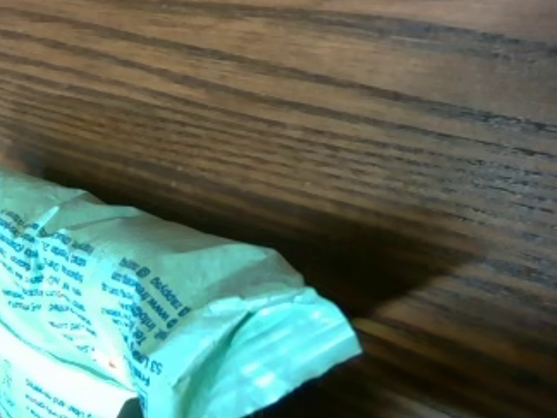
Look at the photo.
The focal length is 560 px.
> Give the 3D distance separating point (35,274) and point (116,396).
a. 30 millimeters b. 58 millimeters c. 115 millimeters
a
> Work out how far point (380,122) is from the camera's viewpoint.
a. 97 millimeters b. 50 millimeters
a
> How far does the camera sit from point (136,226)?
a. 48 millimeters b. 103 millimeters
b
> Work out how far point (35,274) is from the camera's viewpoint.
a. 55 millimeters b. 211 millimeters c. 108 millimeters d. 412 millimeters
c
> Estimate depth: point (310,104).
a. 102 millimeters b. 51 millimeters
a
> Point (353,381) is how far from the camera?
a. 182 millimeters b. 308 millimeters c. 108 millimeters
c
